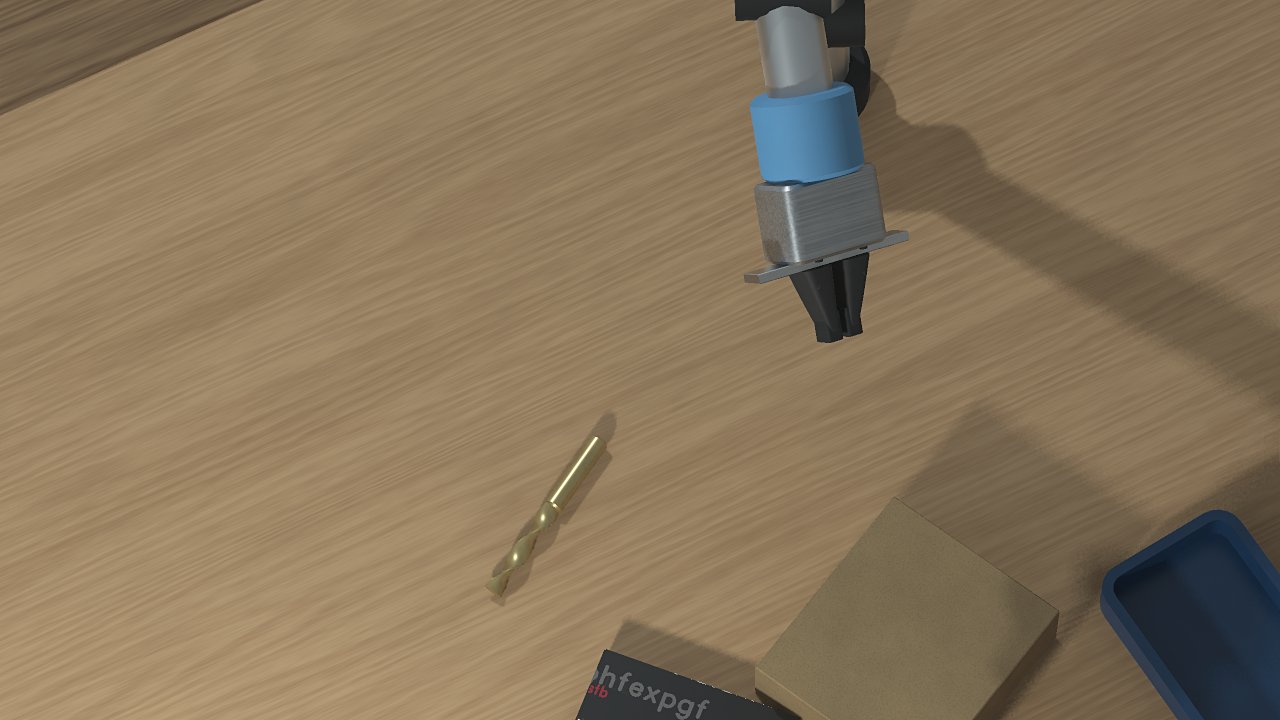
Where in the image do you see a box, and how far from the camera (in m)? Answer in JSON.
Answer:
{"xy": [907, 632], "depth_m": 3.093}

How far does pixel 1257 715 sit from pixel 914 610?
225 millimetres

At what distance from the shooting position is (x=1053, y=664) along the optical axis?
313.1 cm

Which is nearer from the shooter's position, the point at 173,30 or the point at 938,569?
the point at 938,569

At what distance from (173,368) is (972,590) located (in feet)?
1.785

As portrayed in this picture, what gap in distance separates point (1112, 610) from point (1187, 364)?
0.190 meters

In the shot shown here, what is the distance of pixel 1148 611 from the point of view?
3140 millimetres

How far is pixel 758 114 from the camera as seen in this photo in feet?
9.596

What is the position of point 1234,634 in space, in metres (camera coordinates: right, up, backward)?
(0.374, -0.173, -3.132)

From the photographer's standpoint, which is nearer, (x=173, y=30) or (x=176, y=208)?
(x=176, y=208)

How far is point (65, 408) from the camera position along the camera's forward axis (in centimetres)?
322.1

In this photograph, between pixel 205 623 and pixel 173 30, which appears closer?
pixel 205 623

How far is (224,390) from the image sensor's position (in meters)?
3.224

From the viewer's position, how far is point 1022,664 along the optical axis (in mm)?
3097

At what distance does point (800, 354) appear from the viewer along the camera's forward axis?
10.576 feet

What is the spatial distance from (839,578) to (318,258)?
1.380ft

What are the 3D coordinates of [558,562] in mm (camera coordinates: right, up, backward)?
(-52, -129, -3168)

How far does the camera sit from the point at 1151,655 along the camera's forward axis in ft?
10.184
